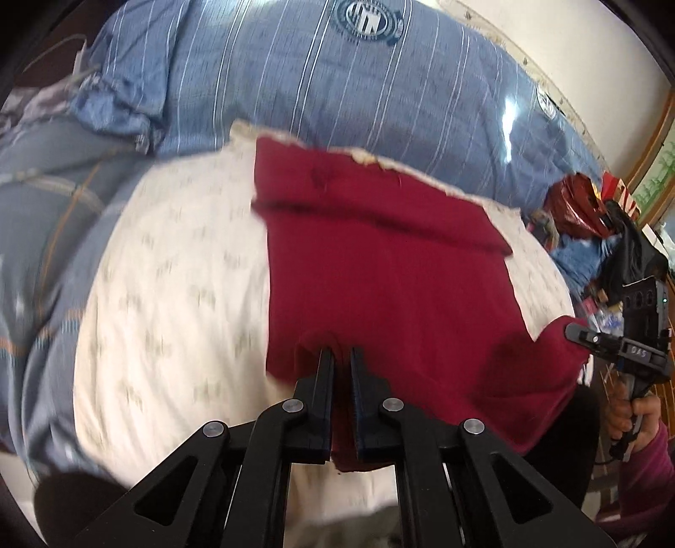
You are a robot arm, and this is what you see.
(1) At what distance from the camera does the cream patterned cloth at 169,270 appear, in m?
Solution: The estimated depth of the cream patterned cloth at 169,270 from the camera is 0.224 m.
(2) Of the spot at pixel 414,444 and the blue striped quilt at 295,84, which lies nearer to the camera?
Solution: Between the spot at pixel 414,444 and the blue striped quilt at 295,84, the lens is nearest to the spot at pixel 414,444.
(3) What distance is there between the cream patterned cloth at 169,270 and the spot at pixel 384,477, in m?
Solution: The actual distance between the cream patterned cloth at 169,270 and the spot at pixel 384,477 is close to 0.275 m.
